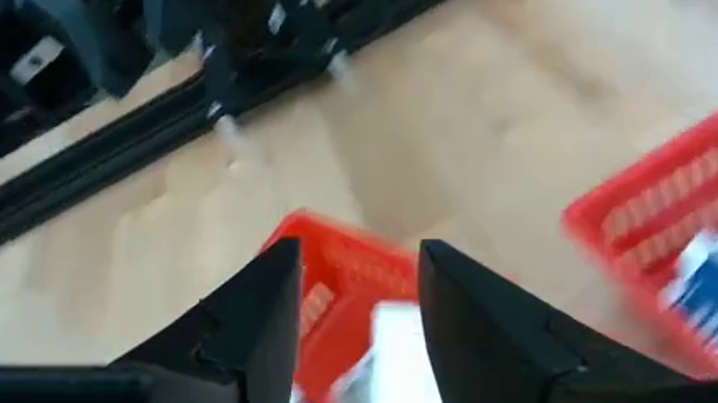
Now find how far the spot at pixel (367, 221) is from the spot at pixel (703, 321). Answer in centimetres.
16.8 cm
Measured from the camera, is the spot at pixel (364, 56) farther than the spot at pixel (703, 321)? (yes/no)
yes
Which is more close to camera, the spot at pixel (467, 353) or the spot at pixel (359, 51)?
the spot at pixel (467, 353)
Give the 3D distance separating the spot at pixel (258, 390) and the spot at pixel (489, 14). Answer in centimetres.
38.7 cm
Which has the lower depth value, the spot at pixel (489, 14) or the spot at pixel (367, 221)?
the spot at pixel (367, 221)
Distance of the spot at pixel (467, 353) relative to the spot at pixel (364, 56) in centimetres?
37.6 cm
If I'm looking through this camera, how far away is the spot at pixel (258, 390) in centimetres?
6.8 cm
